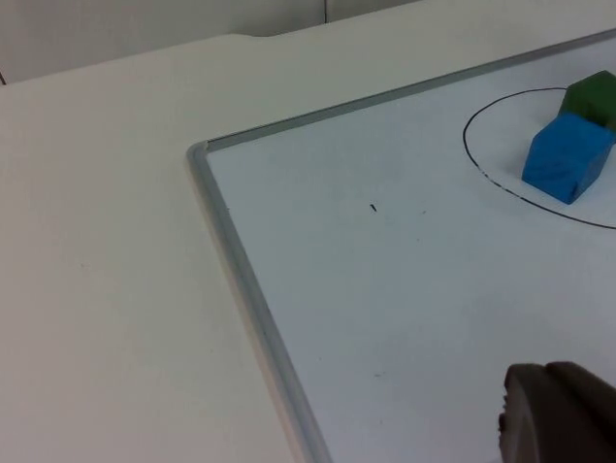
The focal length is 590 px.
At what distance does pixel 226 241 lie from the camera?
508 mm

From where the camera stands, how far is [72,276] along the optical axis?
488 mm

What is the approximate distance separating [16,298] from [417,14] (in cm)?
57.0

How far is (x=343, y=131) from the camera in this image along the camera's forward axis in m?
0.602

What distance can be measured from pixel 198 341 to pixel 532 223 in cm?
29.3

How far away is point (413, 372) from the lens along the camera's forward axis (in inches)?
16.42

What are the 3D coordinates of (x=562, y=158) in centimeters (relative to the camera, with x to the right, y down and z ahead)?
(21.2, -6.1, 50.0)

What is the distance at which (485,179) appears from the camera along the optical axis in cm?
54.6

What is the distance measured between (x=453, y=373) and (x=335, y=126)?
0.954 feet

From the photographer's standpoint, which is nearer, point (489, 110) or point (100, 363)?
point (100, 363)

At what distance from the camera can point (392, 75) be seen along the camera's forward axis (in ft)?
2.200

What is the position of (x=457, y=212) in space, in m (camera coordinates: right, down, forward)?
(0.131, -0.017, 0.520)

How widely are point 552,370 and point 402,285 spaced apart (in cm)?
35.6

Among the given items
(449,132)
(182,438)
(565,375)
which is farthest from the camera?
(449,132)

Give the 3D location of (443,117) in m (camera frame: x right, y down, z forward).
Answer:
(0.138, -0.116, 0.609)

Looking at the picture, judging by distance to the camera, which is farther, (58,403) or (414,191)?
(414,191)

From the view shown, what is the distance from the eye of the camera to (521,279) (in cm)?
46.9

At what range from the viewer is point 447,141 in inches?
23.04

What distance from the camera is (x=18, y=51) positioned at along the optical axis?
2.225 feet

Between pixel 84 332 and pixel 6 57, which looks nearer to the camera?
pixel 84 332

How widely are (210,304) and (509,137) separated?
0.334m

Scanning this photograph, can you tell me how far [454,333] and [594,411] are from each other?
35.0cm

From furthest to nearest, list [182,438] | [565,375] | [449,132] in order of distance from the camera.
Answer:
[449,132] → [182,438] → [565,375]
